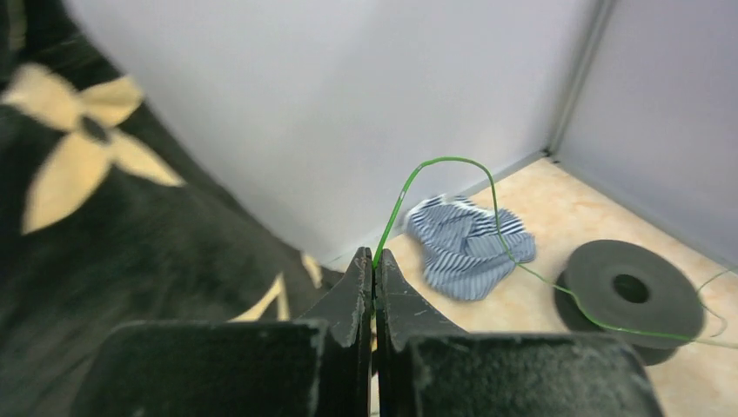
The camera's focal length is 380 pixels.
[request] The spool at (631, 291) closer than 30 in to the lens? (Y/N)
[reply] Y
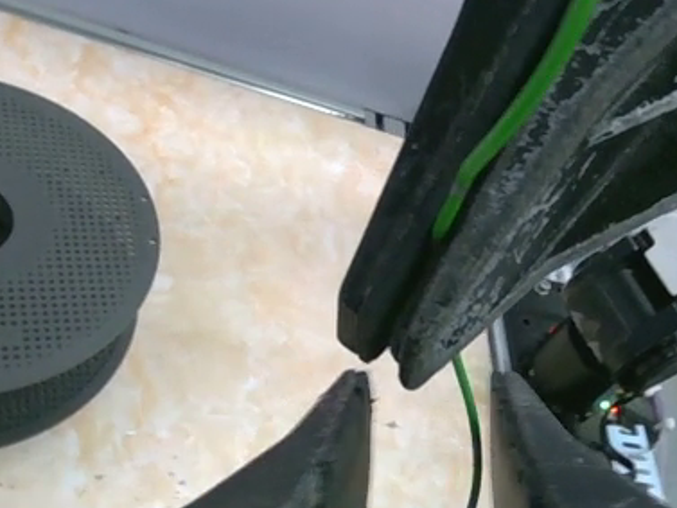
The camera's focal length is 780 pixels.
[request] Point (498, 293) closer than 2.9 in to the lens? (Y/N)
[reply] N
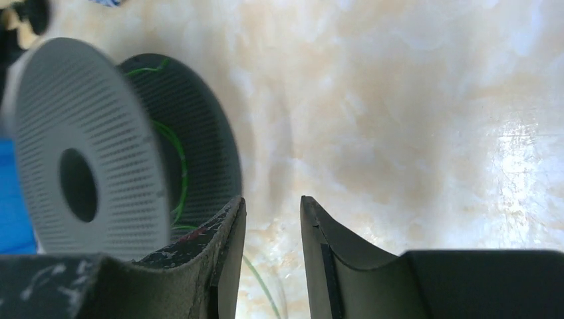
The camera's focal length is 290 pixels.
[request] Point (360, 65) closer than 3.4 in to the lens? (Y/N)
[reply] N
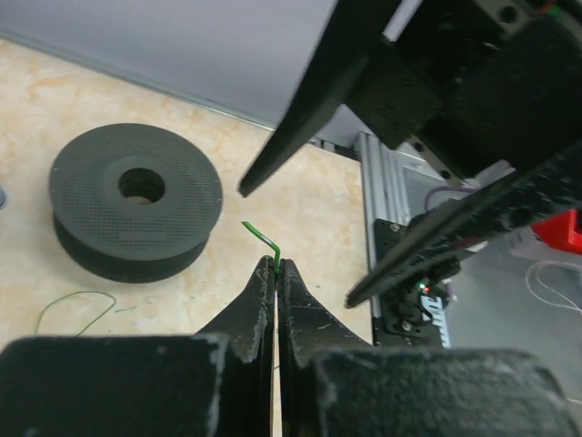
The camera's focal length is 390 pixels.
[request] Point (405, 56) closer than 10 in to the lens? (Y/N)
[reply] Y
